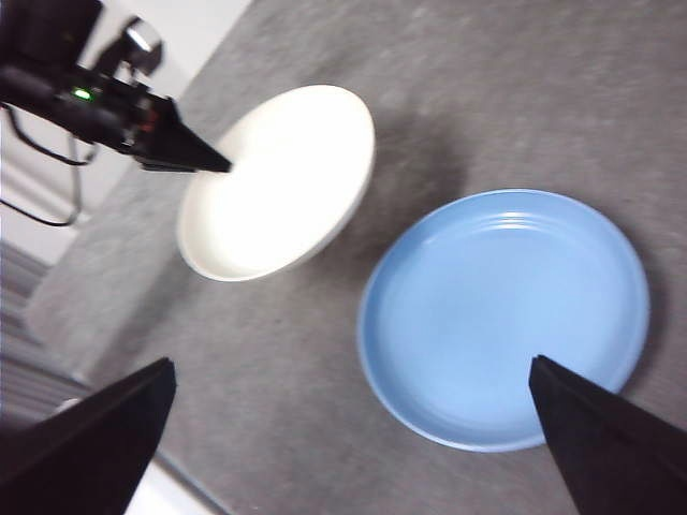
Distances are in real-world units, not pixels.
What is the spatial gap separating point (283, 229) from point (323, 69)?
1.136 feet

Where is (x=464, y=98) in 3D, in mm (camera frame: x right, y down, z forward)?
(114, -161, 494)

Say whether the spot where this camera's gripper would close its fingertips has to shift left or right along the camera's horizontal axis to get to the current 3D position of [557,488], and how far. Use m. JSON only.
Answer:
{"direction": "right", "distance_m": 0.122}

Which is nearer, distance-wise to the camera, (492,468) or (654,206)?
(492,468)

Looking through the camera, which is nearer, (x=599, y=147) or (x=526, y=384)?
(x=526, y=384)

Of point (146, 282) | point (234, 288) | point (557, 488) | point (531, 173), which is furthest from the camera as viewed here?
point (146, 282)

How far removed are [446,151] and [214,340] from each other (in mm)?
301

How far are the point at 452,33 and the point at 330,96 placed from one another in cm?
23.5

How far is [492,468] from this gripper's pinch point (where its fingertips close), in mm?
237

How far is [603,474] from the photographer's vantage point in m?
0.092

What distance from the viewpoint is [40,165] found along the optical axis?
1.283m

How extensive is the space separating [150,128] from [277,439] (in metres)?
0.273

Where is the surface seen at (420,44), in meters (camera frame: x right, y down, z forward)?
(0.081, -0.251, 0.576)

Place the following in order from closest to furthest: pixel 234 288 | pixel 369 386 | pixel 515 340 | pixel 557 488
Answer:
pixel 557 488 < pixel 515 340 < pixel 369 386 < pixel 234 288

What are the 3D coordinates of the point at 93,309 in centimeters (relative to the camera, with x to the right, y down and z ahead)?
(-33.9, 7.0, 63.9)

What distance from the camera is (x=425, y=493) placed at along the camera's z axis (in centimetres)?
32.6

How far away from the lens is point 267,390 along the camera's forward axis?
43.3 centimetres

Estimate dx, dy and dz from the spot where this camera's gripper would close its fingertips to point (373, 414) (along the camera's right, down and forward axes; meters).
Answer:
(0.015, 0.092, 0.248)

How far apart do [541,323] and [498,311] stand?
0.102 feet

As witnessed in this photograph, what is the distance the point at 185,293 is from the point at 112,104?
250 millimetres

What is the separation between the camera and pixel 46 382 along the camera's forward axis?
137.7 cm

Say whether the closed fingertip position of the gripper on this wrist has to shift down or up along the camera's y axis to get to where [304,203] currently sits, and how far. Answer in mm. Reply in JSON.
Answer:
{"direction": "up", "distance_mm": 74}

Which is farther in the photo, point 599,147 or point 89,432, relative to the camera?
point 599,147

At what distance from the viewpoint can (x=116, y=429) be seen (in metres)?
0.097

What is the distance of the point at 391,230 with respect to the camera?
45.3 centimetres

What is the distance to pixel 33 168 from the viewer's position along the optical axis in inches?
50.02

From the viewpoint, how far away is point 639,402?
0.293 m
